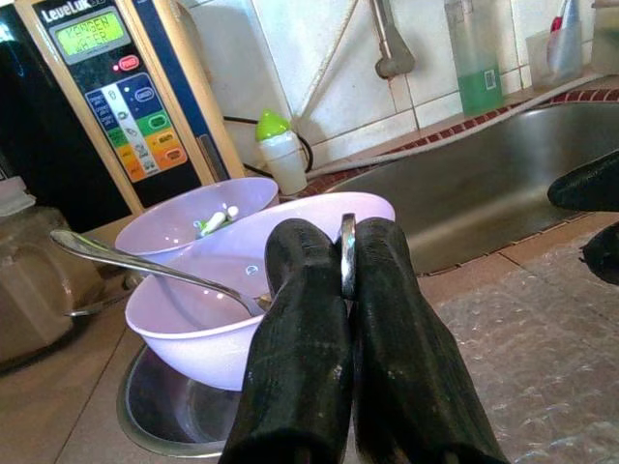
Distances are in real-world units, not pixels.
how far point (303,271) from point (401,252)
Answer in a sentence.
=> The straight-line distance between point (303,271) and point (401,252) is 2.4 cm.
Tell me the distance between the camera and point (403,15). Answer in a sentence.
=> Seen from the camera, point (403,15) lies at a depth of 58.7 cm.
delta depth point (605,168) vs point (401,252)? Answer in a sentence.
=> The distance from the camera to point (605,168) exceeds that to point (401,252) by 8.7 cm.
Camera-to-point (74,116) range? Answer in a sentence.
=> The depth of point (74,116) is 40.1 cm.
